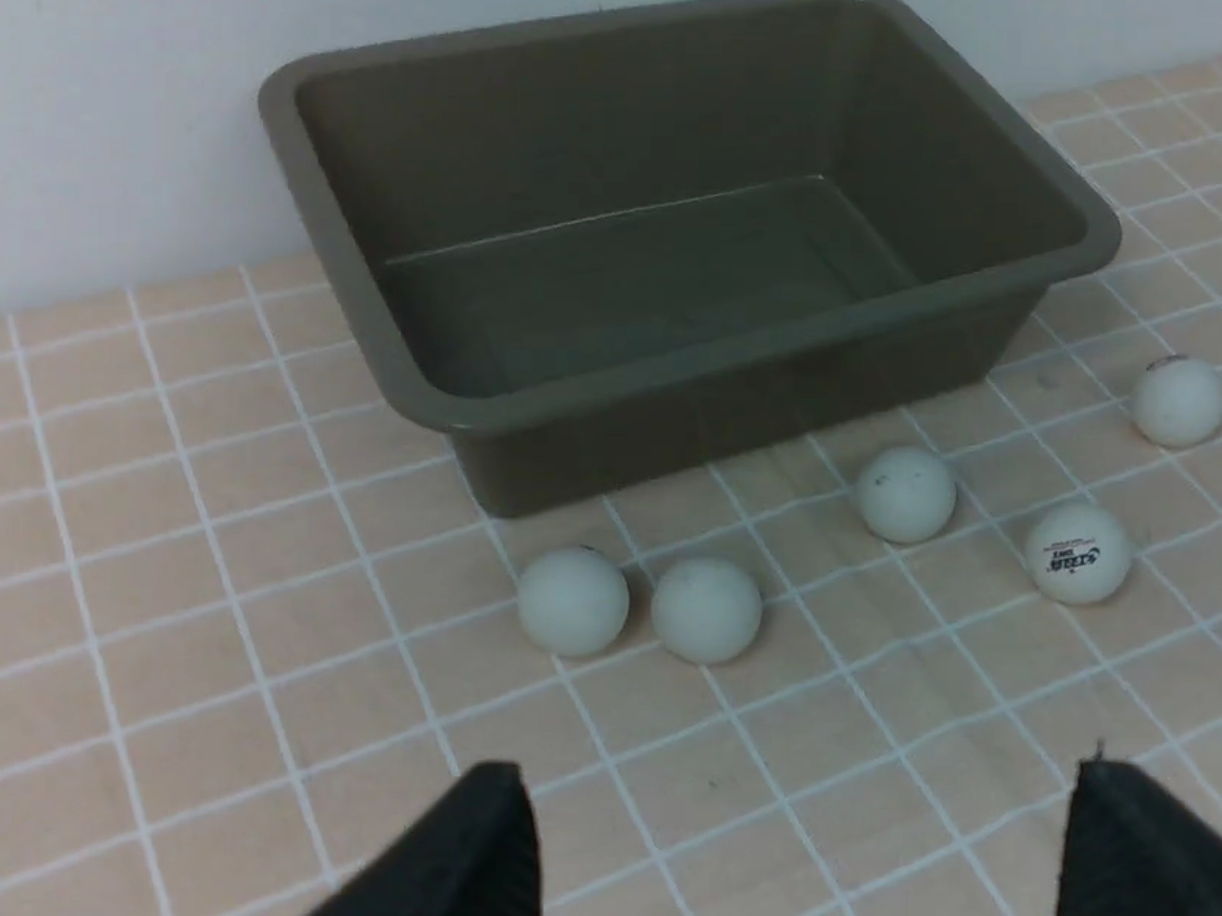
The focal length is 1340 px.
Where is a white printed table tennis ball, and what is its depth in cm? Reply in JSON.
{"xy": [706, 602], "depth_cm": 47.0}
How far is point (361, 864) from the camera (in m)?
0.431
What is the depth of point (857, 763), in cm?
47.4
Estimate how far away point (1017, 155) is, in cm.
58.2
